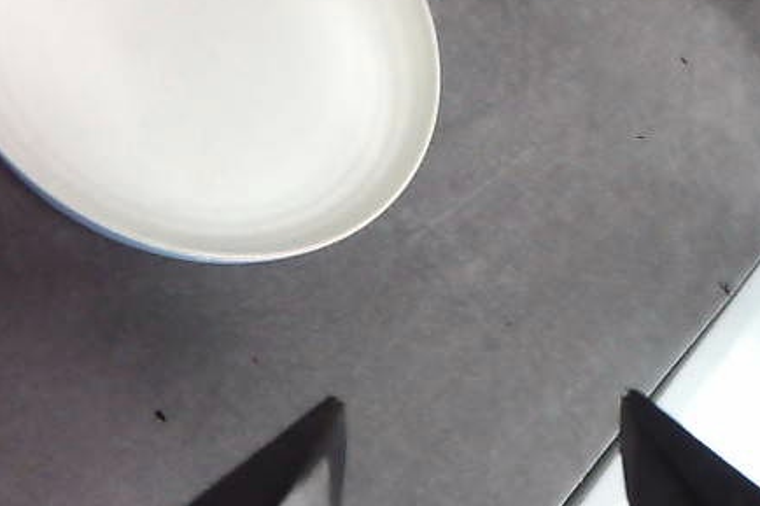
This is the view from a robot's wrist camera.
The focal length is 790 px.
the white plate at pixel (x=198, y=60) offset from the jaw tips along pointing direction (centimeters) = 24.9
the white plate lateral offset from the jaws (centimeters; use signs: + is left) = +12.7
